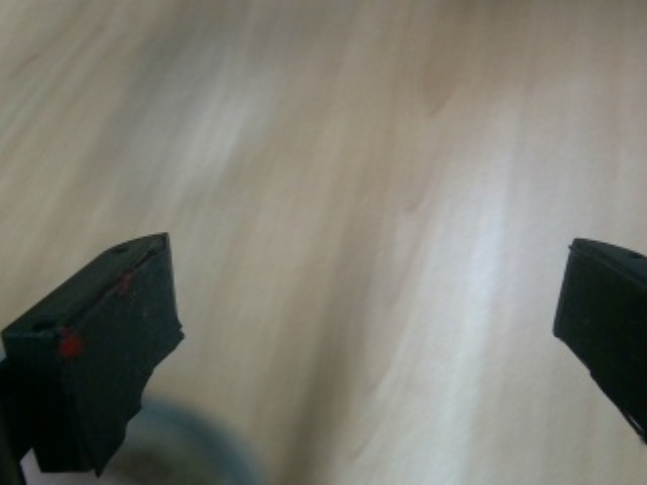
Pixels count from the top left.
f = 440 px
- depth separation the spot at pixel (108, 415) to the spot at pixel (371, 164) (inches): 6
- depth separation the spot at pixel (375, 310) to the spot at pixel (482, 73) (inches): 2
- camera depth of the table at (322, 170) (inches): 9
- the spot at pixel (263, 178) camera range (inches): 9
- depth to the spot at pixel (492, 219) (inches): 9
- depth reading for the spot at pixel (423, 281) (inches): 8
- true distance the spot at pixel (482, 73) to the spot at pixel (492, 219) (inches): 4
- distance the table at (322, 170) to the spot at pixel (423, 281) (inches): 3
